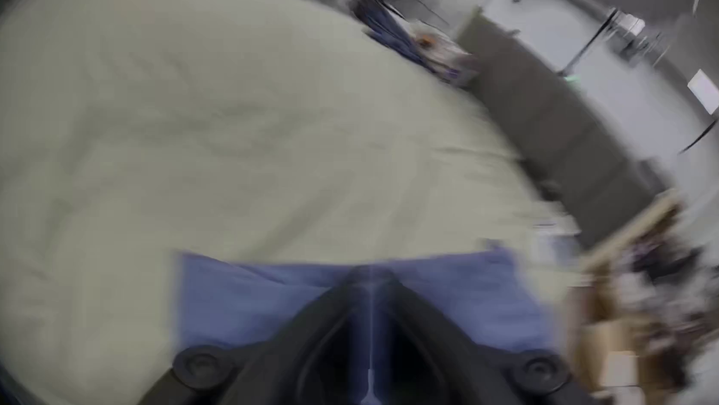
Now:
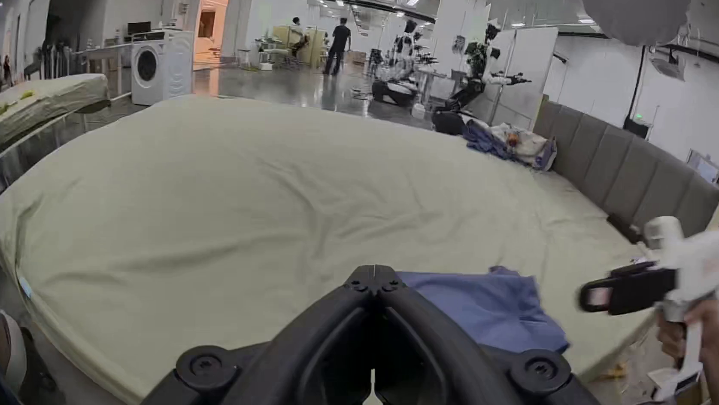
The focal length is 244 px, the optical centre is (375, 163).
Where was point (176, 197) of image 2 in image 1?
out of view
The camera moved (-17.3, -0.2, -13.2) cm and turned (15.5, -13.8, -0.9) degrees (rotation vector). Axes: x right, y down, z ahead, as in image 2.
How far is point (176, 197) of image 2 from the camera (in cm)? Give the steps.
Same point in image 1: out of view, so can't triangulate
Estimated depth ≈ 30.1 cm
